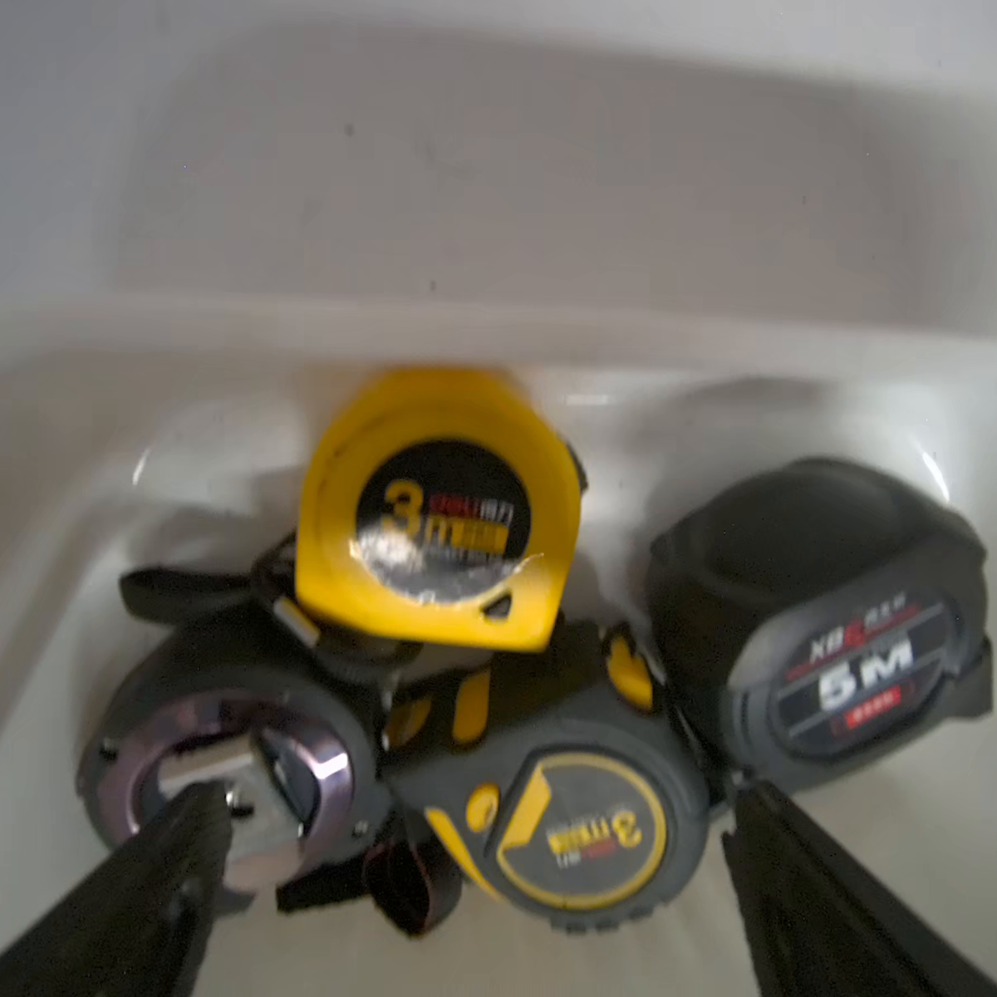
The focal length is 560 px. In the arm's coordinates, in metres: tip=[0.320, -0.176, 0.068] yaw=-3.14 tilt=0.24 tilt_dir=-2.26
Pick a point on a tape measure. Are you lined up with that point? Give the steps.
Tape measure: at (437, 527)
Going straight down, the gripper lands at: (464, 708)
Gap right in the picture: about -0.005 m
Gap up in the picture: about 0.038 m
Picture right, in the arm's axes = (cos(yaw), sin(yaw)) = (cos(-3.14), sin(-3.14)) = (-1.000, -0.002)
Picture up, in the arm's axes = (-sin(yaw), cos(yaw)) = (0.002, -1.000)
Move = gap right * picture right + gap up * picture up = -0.005 * (-1.000, -0.002) + 0.038 * (0.002, -1.000) = (0.005, -0.038) m
New position = tip + move = (0.320, -0.176) + (0.005, -0.038) = (0.325, -0.214) m
Length of the move = sqrt(0.005^2 + (-0.038)^2) = 0.038 m
Lined up (within 0.02 m)? 0.038 >= 0.02, so no
